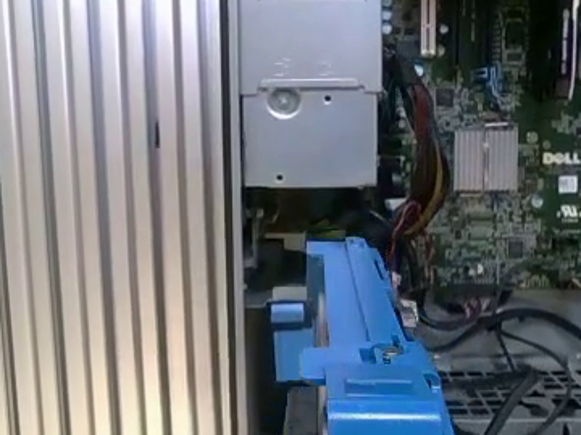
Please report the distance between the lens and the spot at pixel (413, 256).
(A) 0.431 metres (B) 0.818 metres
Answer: (A) 0.431 metres
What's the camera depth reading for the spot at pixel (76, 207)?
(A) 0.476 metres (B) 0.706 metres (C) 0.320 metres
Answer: (A) 0.476 metres
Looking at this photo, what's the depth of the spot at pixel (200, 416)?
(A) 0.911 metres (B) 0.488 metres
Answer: (B) 0.488 metres
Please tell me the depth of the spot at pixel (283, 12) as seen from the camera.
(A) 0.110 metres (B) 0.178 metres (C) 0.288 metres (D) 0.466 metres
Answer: (C) 0.288 metres
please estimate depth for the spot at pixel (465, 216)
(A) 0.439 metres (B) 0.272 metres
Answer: (A) 0.439 metres
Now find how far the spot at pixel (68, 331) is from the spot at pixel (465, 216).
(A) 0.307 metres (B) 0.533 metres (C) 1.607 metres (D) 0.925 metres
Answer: (A) 0.307 metres
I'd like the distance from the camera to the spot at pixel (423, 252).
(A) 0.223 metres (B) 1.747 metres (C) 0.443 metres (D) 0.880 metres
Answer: (C) 0.443 metres
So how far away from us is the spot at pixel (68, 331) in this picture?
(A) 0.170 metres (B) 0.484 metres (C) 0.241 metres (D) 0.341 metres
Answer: (B) 0.484 metres
